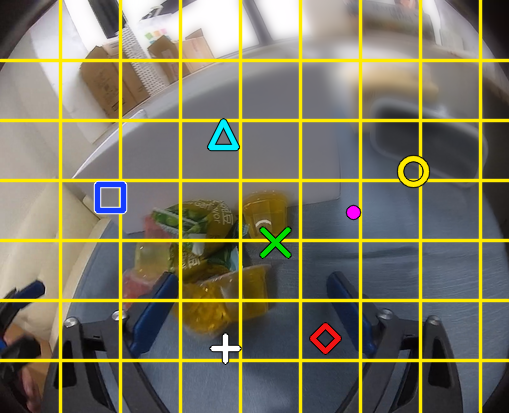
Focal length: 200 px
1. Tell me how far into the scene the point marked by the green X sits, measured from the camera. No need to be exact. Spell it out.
six inches
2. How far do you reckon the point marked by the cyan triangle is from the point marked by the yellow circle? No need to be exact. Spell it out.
seven inches
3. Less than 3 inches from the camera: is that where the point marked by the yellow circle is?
no
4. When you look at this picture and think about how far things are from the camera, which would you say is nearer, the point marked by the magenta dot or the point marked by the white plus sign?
the point marked by the white plus sign
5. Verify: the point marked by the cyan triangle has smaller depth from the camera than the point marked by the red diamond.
no
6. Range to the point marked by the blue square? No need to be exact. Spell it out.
seven inches
